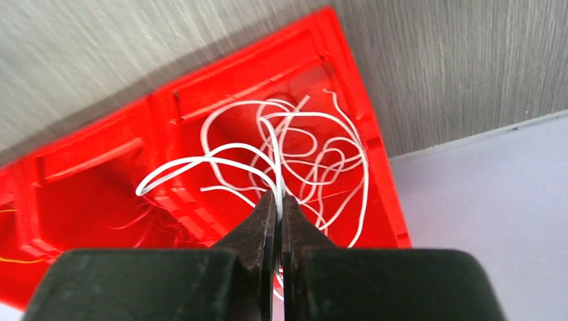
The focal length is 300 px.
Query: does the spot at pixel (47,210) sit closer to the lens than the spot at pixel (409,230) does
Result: yes
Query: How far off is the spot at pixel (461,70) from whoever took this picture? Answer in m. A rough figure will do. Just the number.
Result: 0.21
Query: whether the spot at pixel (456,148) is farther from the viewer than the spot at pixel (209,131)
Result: yes
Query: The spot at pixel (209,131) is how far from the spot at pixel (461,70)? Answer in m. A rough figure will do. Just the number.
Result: 0.18
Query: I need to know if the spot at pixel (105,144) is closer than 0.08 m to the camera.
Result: no
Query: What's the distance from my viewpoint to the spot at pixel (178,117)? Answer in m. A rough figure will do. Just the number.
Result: 0.18
